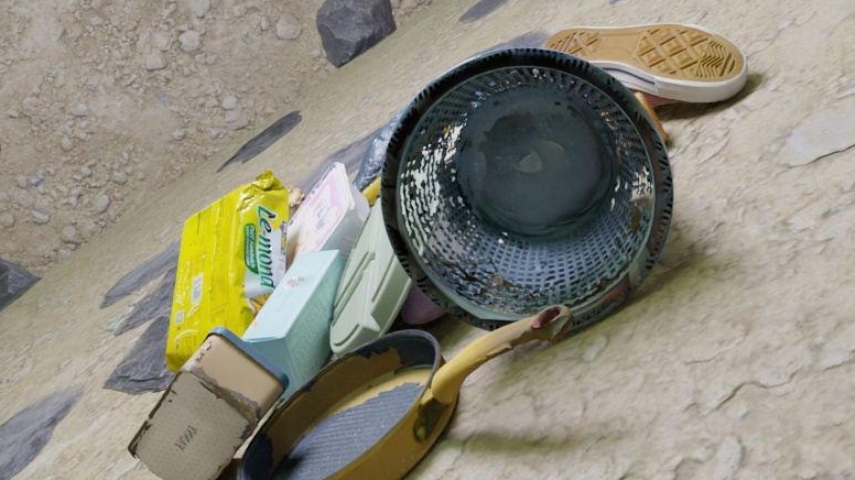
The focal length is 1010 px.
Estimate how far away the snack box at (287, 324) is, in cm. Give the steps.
Endpoints: (336, 250), (281, 398)
Physical size ≈ 16.6 cm
Apparent size = √((336 − 281)² + (398 − 250)²) = 158 px
Depth = focal length × physical size / apparent size = 1010 × 16.6 / 158 = 106.1 cm
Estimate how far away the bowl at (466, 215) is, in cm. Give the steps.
Endpoints: (469, 150), (469, 264)
Physical size ≈ 11.7 cm
Apparent size = 264 − 150 = 114 px
Depth = focal length × physical size / apparent size = 1010 × 11.7 / 114 = 103.7 cm
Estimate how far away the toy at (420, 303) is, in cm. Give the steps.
Endpoints: (410, 290), (442, 317)
Physical size ≈ 4.1 cm
Apparent size = √((442 − 410)² + (317 − 290)²) = 42 px
Depth = focal length × physical size / apparent size = 1010 × 4.1 / 42 = 98.6 cm
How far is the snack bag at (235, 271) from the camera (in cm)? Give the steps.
Endpoints: (269, 171), (170, 370)
Physical size ≈ 26.0 cm
Apparent size = √((269 − 170)² + (370 − 171)²) = 222 px
Depth = focal length × physical size / apparent size = 1010 × 26.0 / 222 = 118.3 cm
